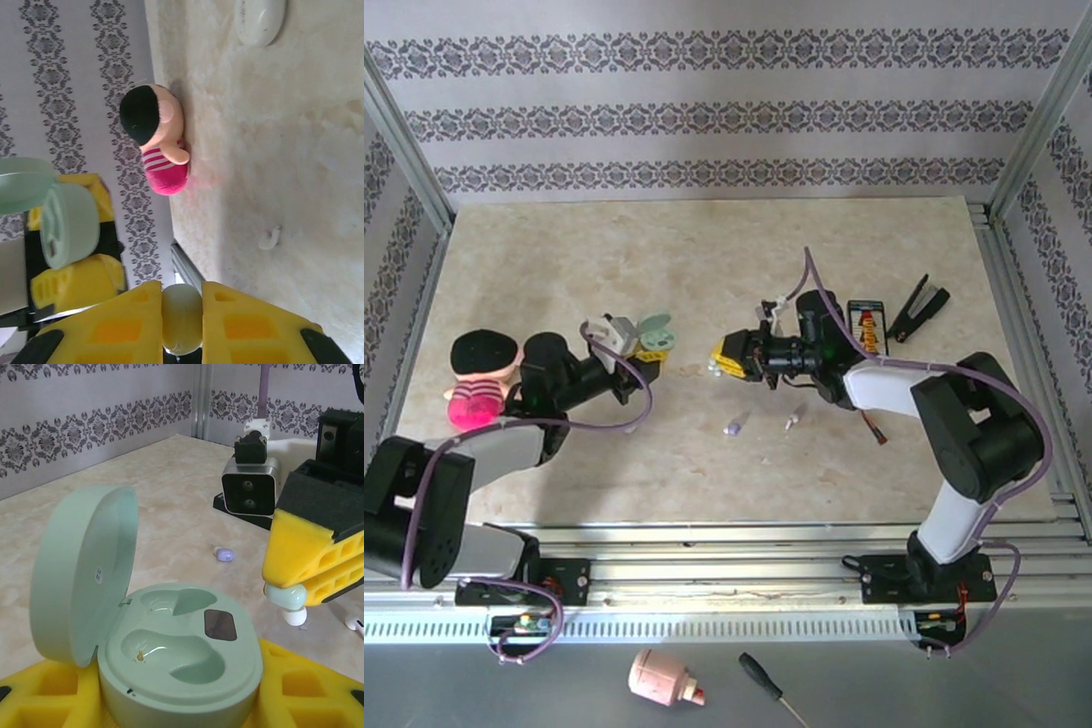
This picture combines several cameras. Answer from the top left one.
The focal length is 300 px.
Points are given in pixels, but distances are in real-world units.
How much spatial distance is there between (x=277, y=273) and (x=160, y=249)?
0.498 m

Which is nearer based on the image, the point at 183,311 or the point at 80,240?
the point at 183,311

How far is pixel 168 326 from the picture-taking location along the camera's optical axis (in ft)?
0.277

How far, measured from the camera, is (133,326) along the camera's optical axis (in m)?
0.068

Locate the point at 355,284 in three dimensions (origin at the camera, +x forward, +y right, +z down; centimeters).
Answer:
(18.9, 11.1, 6.6)

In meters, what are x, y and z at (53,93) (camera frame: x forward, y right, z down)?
(0.616, -0.267, -0.184)

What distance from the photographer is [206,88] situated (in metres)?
0.364

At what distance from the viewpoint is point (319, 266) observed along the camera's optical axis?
0.721 ft

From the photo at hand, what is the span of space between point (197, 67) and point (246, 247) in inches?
9.08

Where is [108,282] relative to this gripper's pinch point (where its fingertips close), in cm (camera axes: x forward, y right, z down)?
(6.8, -3.9, 1.8)

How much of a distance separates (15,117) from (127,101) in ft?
0.999

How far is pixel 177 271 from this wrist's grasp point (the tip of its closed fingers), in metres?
0.643

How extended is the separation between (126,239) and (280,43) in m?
0.592

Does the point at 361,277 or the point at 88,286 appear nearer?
the point at 88,286

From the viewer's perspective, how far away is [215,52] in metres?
0.325

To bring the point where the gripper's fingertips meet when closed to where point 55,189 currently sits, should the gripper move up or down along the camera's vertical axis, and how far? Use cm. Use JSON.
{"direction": "up", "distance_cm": 3.3}

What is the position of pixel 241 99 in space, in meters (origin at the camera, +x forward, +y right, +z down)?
(0.288, 0.057, -0.079)

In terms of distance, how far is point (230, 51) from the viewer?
29.1 centimetres

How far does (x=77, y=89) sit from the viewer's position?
628 millimetres

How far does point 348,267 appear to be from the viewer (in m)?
0.193

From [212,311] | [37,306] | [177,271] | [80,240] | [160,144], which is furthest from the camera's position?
[177,271]

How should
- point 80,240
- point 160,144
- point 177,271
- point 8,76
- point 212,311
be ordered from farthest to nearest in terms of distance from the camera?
1. point 177,271
2. point 8,76
3. point 160,144
4. point 80,240
5. point 212,311

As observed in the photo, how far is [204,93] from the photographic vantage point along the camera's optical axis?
1.230 feet

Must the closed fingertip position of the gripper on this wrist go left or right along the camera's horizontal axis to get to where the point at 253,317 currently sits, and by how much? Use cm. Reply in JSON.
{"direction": "right", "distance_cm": 1.8}

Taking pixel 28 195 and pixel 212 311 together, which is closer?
pixel 212 311

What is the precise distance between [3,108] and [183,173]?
0.404m

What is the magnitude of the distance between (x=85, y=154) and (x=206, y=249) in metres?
0.354
